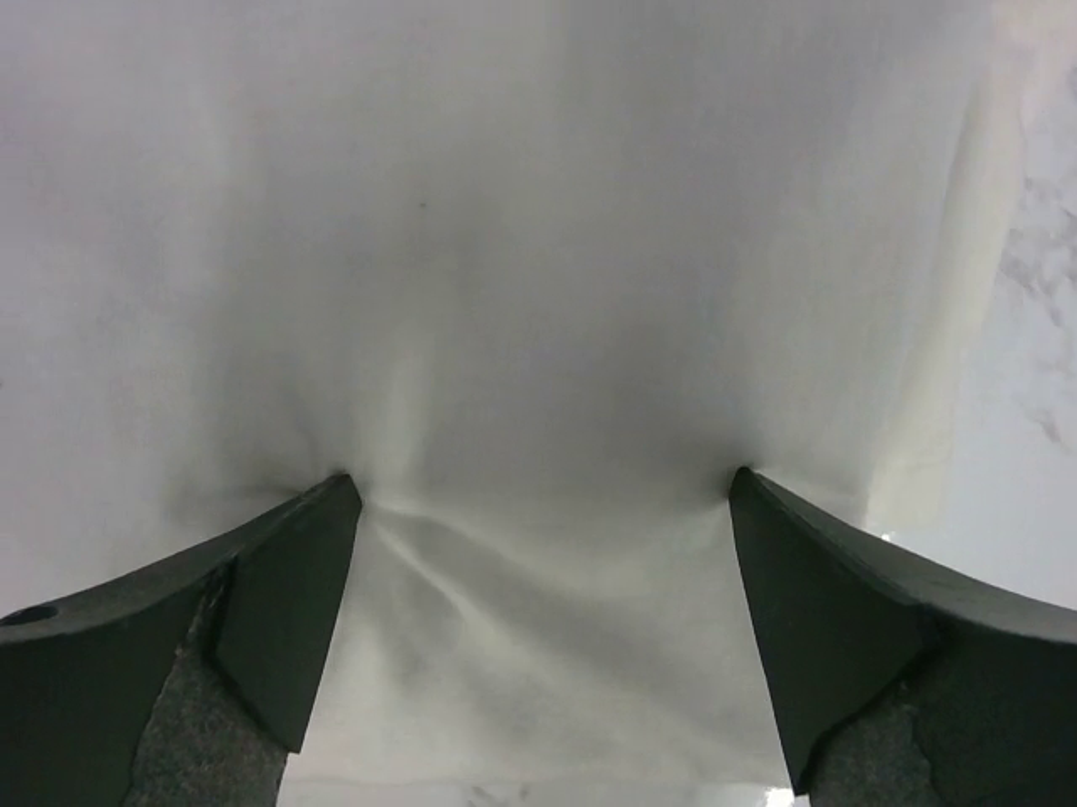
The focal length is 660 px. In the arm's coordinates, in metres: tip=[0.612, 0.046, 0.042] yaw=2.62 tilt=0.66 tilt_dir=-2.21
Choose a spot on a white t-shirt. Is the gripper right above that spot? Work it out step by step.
White t-shirt: at (532, 264)
Where the gripper would land: (536, 471)
Gap right in the image ≈ -0.001 m
Gap up in the image ≈ 0.049 m
Image right, in the arm's axes = (cos(yaw), sin(yaw)) = (cos(2.62), sin(2.62)) = (-0.867, 0.498)
Image up, in the arm's axes = (-sin(yaw), cos(yaw)) = (-0.498, -0.867)
Move = gap right × image right + gap up × image up = -0.001 × (-0.867, 0.498) + 0.049 × (-0.498, -0.867) = (-0.024, -0.043) m
Goal = tip + move = (0.612, 0.046) + (-0.024, -0.043) = (0.588, 0.003) m
Length of the move = √((-0.024)² + (-0.043)²) = 0.049 m
Lined up (within 0.02 m)? 0.049 ≥ 0.02, so no
